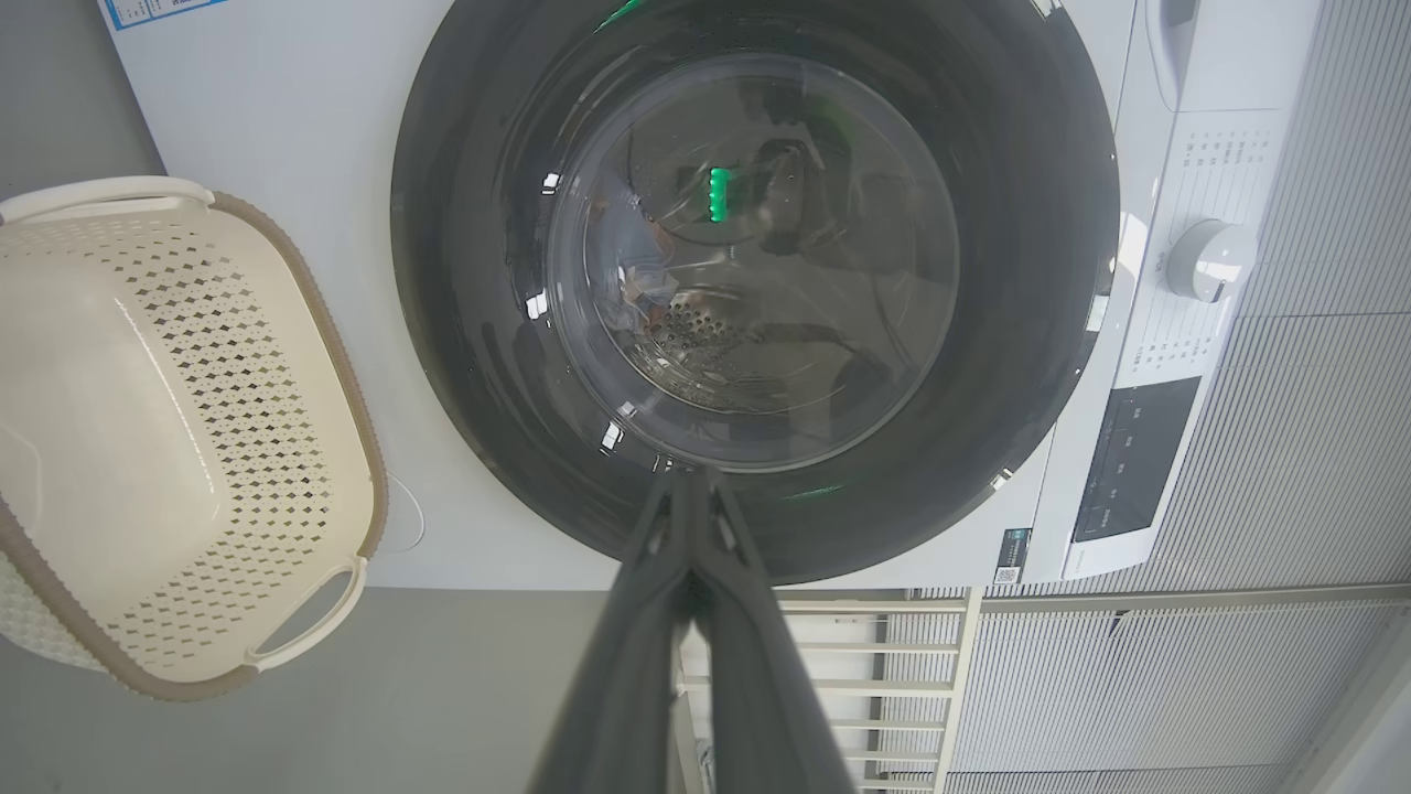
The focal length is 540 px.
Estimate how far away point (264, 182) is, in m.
0.397
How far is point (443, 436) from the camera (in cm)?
49.1
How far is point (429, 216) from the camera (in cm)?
36.3
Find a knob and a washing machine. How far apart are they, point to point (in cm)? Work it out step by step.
Knob: at (1217, 246), depth ≈ 37.0 cm
Washing machine: at (816, 246), depth ≈ 39.7 cm
Gap in the image plane ≈ 28.5 cm
Depth gap = 39.7 − 37.0 = 2.7 cm
Straight-line distance = √(gap in the image plane² + depth gap²) = √(28.5² + 2.7²) = 28.6 cm
